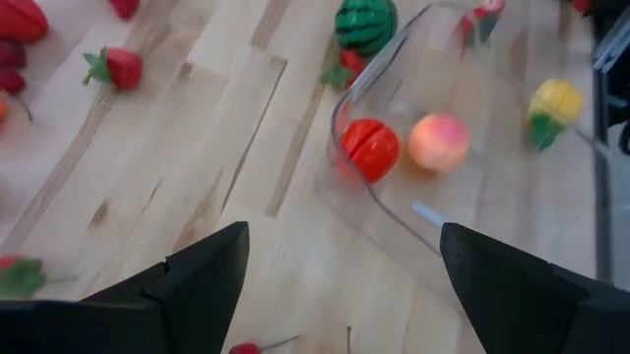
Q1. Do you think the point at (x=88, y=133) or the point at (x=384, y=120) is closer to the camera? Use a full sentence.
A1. Between the point at (x=88, y=133) and the point at (x=384, y=120), the one more in the foreground is the point at (x=88, y=133).

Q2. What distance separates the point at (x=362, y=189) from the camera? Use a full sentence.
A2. Seen from the camera, the point at (x=362, y=189) lies at a depth of 11.6 inches.

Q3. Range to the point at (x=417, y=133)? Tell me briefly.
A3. The depth of the point at (x=417, y=133) is 11.1 inches.

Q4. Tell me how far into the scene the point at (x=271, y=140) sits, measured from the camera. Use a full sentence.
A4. The distance between the lens and the point at (x=271, y=140) is 11.5 inches.

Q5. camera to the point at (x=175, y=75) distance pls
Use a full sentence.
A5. The distance from the camera to the point at (x=175, y=75) is 11.5 inches.

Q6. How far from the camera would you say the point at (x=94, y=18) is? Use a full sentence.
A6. The range from the camera to the point at (x=94, y=18) is 11.5 inches.

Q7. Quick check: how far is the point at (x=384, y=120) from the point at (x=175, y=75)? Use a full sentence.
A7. The distance of the point at (x=384, y=120) from the point at (x=175, y=75) is about 8.0 inches.

